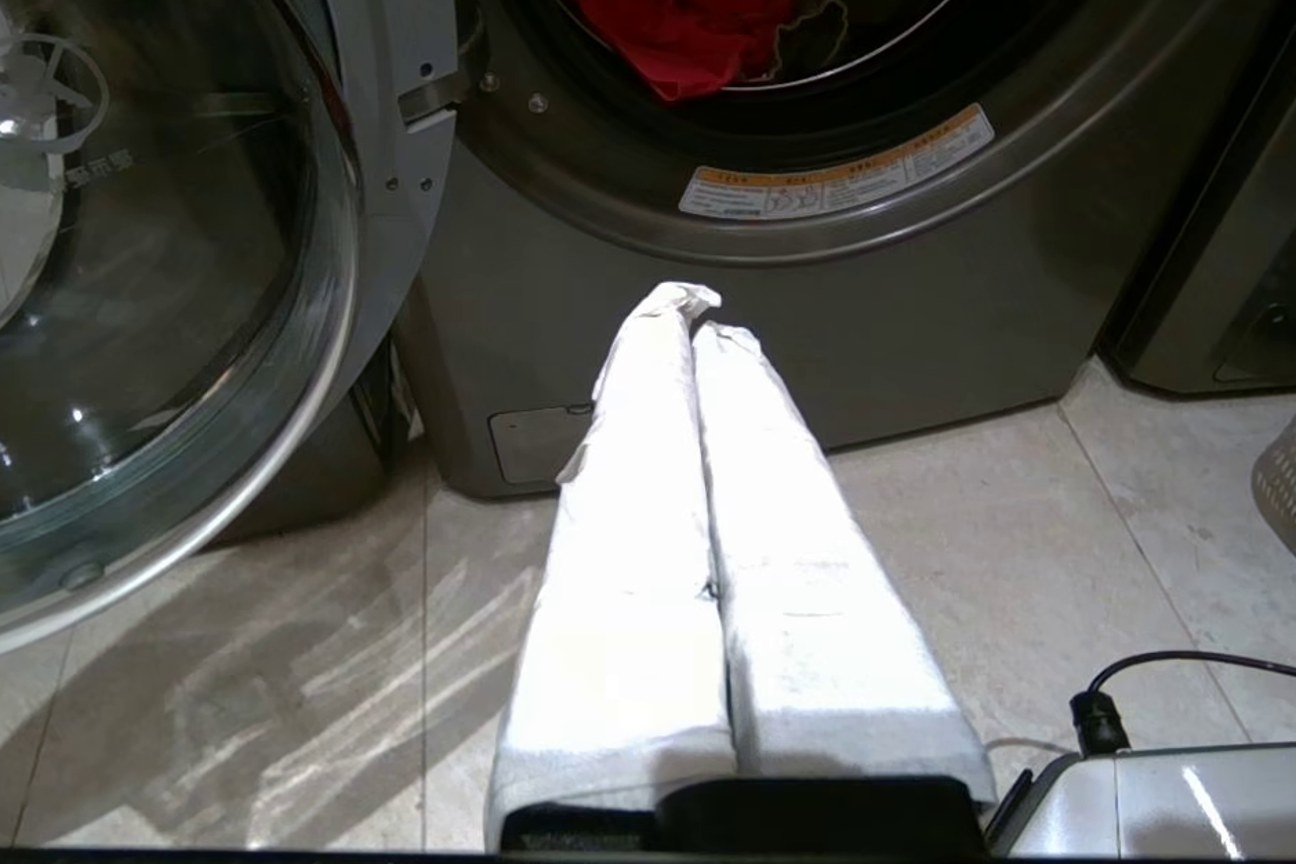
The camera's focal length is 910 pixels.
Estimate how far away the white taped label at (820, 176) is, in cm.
66.6
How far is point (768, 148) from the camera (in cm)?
65.8
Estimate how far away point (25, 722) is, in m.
0.78
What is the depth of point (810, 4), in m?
0.74
